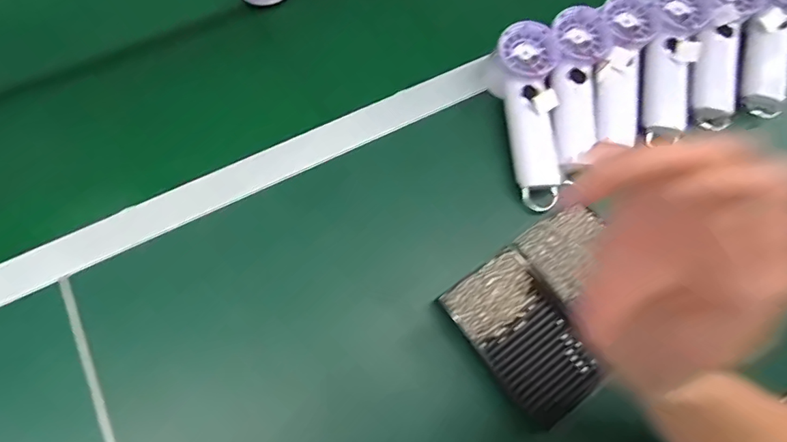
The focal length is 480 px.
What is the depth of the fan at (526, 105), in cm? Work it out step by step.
Endpoints: (525, 19), (532, 212)
Physical size ≈ 20.1 cm
Apparent size = √((532 − 525)² + (212 − 19)²) = 193 px
Distance from the camera = focal length × physical size ÷ apparent size = 480 × 20.1 ÷ 193 = 50.0 cm
